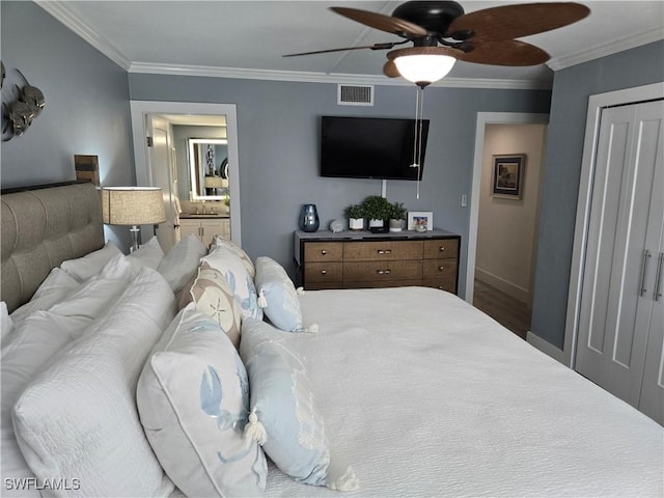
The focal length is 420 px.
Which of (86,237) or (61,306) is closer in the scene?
(61,306)

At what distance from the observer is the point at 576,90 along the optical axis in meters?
3.22

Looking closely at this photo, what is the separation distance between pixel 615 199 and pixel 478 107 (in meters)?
1.81

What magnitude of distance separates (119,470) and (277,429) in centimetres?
37

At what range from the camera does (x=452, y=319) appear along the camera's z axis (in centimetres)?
231

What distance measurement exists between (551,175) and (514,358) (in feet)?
7.39

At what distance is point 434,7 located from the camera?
1651mm

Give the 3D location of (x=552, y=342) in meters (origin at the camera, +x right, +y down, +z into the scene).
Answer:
(1.87, 0.80, 3.59)

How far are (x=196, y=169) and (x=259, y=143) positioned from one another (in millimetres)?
2653

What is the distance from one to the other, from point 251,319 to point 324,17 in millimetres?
1789

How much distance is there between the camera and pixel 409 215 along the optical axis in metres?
4.33

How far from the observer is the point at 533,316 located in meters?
3.84

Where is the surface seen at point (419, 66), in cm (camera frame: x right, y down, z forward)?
(35, -73, 169)

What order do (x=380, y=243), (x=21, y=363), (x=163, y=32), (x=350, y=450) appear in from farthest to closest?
(x=380, y=243), (x=163, y=32), (x=350, y=450), (x=21, y=363)

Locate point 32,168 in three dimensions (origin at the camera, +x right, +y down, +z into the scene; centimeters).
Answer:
(-136, -37, 193)

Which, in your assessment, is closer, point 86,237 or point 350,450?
point 350,450

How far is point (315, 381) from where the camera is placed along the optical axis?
5.29ft

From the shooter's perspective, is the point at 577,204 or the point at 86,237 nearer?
the point at 86,237

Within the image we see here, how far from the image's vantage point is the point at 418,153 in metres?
4.15

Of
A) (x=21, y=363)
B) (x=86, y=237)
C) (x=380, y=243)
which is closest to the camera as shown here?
(x=21, y=363)

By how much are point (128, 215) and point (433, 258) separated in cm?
266

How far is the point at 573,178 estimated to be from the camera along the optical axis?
3.29 meters

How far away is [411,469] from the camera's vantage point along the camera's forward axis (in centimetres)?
117
